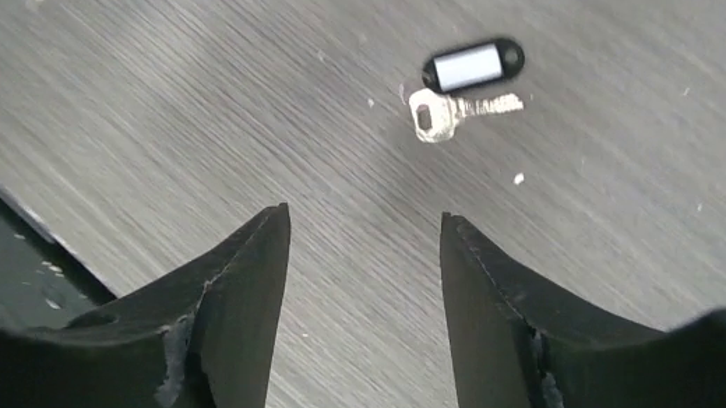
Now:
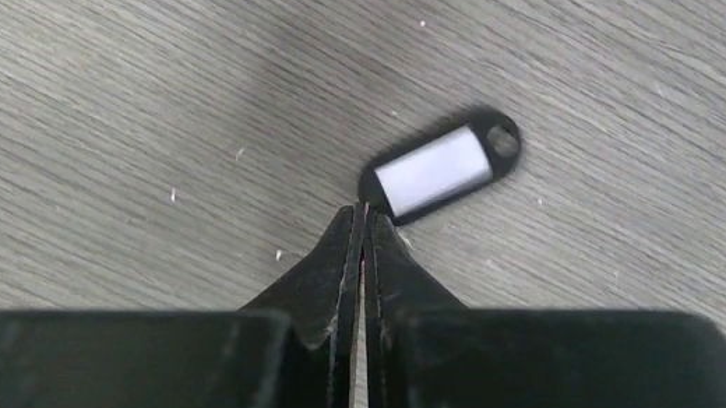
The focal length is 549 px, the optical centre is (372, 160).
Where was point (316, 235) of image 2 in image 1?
[394, 94]
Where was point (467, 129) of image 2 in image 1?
[493, 46]
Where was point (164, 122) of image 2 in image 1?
[325, 13]
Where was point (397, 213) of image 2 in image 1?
[443, 88]
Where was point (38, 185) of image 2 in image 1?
[252, 37]
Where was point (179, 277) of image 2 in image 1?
[311, 104]
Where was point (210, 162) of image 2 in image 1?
[344, 40]
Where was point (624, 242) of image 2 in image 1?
[587, 137]
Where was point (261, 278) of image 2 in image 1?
[357, 114]
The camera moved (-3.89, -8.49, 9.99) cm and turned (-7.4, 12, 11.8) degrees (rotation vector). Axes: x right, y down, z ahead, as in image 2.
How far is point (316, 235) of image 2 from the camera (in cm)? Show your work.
In image 1: (394, 94)
Lens distortion: small
Corrected for the turn = (394, 94) rotated by (7.4, -12, -11.8) degrees = (256, 28)
Disparity in y = 28 − 235 = -207 px
Pixels from centre = 28 − 160 = -132 px
Depth = (focal length × move down − pixels from centre × move ahead) ÷ disparity = (549 × (-8.49) − (-132) × 9.99) ÷ (-207) = (-4661.01 − (-1318.68)) ÷ (-207) = -3342.33 ÷ (-207) = 16.1 cm
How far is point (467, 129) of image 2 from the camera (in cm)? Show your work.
In image 1: (493, 46)
Lens distortion: small
Corrected for the turn = (493, 46) rotated by (7.4, -12, -11.8) degrees = (346, -38)
Disparity in y = -38 − 129 = -167 px
Pixels from centre = -38 − 160 = -198 px
Depth = (focal length × move down − pixels from centre × move ahead) ÷ disparity = (549 × (-8.49) − (-198) × 9.99) ÷ (-167) = (-4661.01 − (-1978.02)) ÷ (-167) = -2682.99 ÷ (-167) = 16.1 cm
